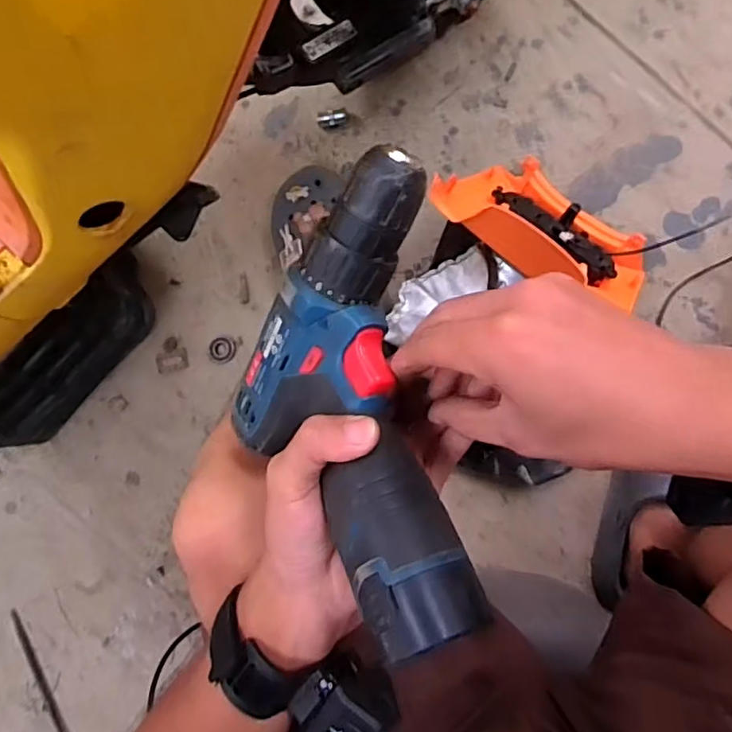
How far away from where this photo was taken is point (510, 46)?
75.8 cm

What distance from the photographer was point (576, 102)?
742 mm

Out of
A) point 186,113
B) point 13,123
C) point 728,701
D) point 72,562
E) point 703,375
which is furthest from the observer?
point 72,562

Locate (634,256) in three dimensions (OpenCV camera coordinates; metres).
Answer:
(0.314, -0.128, 0.694)

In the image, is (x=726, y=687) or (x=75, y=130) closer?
(x=726, y=687)

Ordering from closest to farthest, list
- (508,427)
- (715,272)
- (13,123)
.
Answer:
(508,427), (13,123), (715,272)

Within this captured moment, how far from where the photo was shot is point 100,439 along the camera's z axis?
2.594 ft

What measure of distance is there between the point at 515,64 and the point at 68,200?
0.58 metres

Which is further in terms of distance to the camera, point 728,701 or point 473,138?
point 473,138

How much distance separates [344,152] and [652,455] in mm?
658

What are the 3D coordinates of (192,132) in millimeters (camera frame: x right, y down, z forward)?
(-138, -185, 473)

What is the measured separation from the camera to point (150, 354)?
789 mm

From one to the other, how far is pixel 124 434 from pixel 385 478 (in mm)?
610

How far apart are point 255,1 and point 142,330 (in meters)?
0.47

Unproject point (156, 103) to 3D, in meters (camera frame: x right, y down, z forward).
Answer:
(-0.146, -0.183, 0.416)

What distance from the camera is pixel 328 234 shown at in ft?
0.94

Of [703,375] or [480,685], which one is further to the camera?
[480,685]

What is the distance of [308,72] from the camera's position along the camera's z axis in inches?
21.26

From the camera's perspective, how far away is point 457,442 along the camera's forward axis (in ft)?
1.01

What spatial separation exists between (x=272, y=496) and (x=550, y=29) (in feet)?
2.39

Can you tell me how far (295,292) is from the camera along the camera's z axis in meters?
0.30

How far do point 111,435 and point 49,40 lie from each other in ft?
1.88

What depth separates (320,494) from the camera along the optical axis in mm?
285
